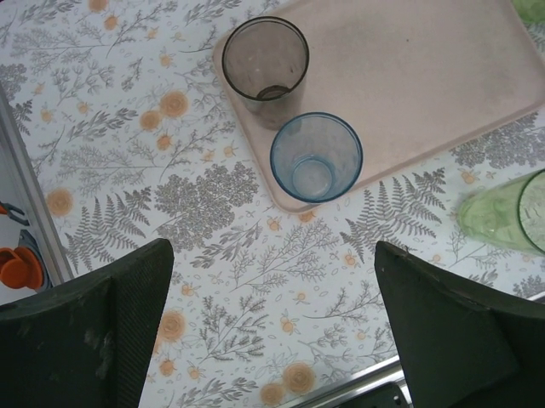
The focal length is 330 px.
From the camera's point of view, which is nearer: the spot at (229, 164) or the spot at (124, 309)?
The spot at (124, 309) is closer.
Give me the range from the camera to the spot at (124, 346).
It's about 10 cm away.
Taking depth into account, what's the distance between the spot at (66, 238) and the spot at (124, 346)?
About 44 cm apart.
I'm wondering how far the spot at (229, 164) is from the spot at (124, 309).
36 cm or so.
What's the z-distance of the spot at (225, 41) from the camera?
Its depth is about 46 cm.
I need the actual distance from the spot at (225, 41) to the spot at (17, 353), not the on-screen one.
Approximately 47 cm.
Is the spot at (17, 353) further away from the camera than the spot at (66, 238)?
No
Depth reading at the spot at (510, 162)?
42 cm.
